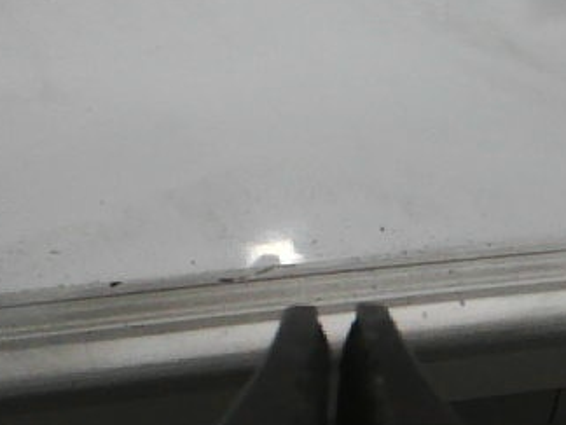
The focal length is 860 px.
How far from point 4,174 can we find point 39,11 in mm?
34

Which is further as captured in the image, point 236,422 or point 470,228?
point 470,228

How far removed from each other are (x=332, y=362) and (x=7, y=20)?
101mm

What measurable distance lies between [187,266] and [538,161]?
8.3 cm

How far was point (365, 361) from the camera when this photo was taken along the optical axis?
9.7 cm

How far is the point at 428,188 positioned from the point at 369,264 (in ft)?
0.071

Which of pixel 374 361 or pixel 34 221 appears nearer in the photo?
pixel 374 361

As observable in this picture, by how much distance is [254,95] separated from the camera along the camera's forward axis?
0.186 metres

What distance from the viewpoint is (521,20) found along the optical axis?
19.4 cm

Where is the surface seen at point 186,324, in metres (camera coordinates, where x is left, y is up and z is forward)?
(0.020, -0.023, 0.186)

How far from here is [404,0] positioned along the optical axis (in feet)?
0.623

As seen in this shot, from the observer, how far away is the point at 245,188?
187mm

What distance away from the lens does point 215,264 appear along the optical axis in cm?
18.6

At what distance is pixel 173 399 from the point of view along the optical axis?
0.184 m

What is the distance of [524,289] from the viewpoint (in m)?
0.194

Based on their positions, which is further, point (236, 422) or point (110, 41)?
point (110, 41)

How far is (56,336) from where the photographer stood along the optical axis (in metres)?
0.182

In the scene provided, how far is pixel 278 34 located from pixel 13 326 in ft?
0.266

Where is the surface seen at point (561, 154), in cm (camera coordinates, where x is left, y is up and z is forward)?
(-6.4, 1.3, 19.6)

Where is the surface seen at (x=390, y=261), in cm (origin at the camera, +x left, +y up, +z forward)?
(-2.4, -1.1, 19.1)
